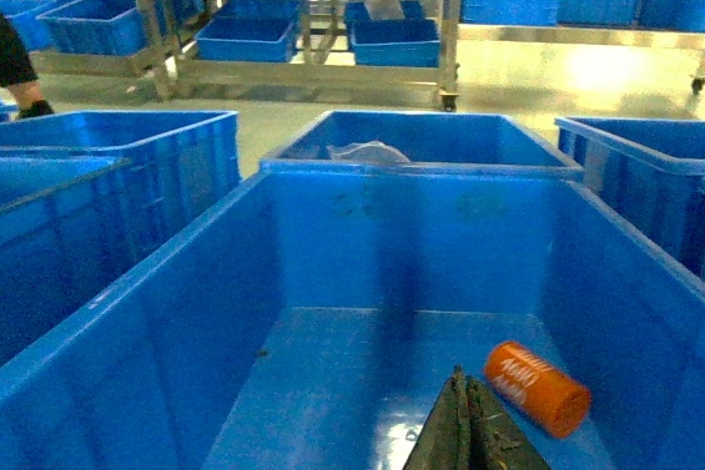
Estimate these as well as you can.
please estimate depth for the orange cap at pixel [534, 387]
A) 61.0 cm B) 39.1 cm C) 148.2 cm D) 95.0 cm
B
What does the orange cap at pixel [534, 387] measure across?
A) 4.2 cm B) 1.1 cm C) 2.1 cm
A
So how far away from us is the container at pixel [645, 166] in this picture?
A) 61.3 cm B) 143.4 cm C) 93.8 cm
A
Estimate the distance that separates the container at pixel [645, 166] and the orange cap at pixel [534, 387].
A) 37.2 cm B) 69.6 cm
A
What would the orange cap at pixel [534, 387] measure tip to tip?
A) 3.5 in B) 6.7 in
A
